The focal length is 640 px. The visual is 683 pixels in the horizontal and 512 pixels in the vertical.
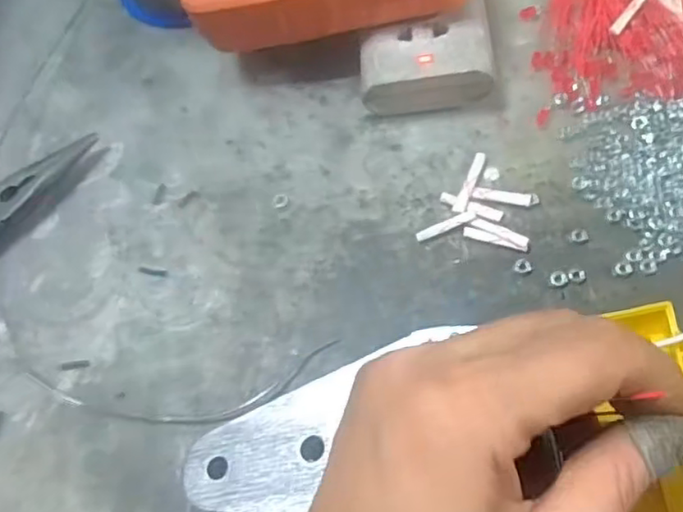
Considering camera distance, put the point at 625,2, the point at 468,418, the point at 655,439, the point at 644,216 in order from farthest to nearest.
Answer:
the point at 625,2 > the point at 644,216 > the point at 655,439 > the point at 468,418

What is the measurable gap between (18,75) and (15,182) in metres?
0.074

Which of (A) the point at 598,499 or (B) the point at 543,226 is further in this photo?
(B) the point at 543,226

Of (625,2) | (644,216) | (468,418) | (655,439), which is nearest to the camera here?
(468,418)

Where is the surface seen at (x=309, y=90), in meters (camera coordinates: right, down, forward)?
(-0.015, -0.084, 0.327)

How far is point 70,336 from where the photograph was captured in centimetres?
29.4

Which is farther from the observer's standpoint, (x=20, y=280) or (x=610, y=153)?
(x=20, y=280)

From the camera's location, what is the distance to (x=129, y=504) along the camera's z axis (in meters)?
0.263

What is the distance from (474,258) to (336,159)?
0.084 meters

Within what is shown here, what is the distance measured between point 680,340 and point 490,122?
0.452 feet

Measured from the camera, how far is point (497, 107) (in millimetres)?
306

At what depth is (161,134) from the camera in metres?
0.329

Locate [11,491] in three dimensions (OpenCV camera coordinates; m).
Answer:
(-0.125, 0.091, 0.273)

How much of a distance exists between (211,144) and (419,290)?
0.128m

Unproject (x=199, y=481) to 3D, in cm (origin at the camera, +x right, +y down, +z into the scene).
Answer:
(-5.0, 8.3, 24.8)

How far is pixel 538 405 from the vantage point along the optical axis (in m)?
0.133

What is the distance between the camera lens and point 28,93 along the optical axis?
1.151ft

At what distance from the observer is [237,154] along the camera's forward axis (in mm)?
318

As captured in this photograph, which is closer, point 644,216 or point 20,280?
point 644,216

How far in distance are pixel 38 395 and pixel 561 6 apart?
11.87 inches

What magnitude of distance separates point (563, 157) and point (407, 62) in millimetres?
85

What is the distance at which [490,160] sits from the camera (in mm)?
294

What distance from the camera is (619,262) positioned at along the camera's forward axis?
260mm
